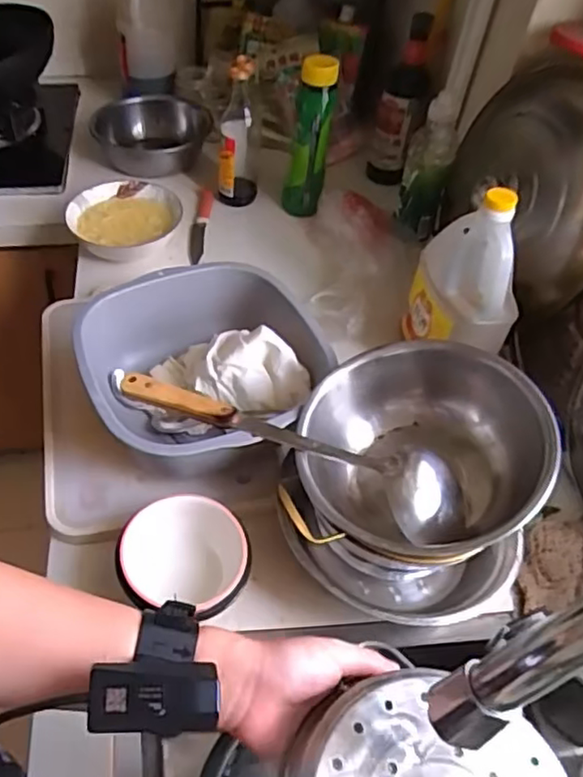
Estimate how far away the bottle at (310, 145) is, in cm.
100.5
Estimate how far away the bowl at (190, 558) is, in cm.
60.0
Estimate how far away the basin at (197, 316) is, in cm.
71.1
